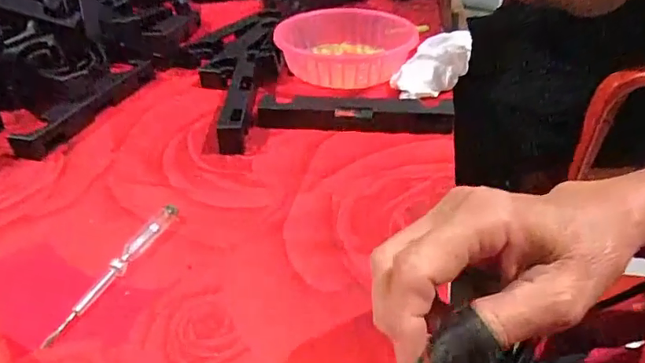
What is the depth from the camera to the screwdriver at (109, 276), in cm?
35.5
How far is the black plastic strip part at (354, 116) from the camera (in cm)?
51.4
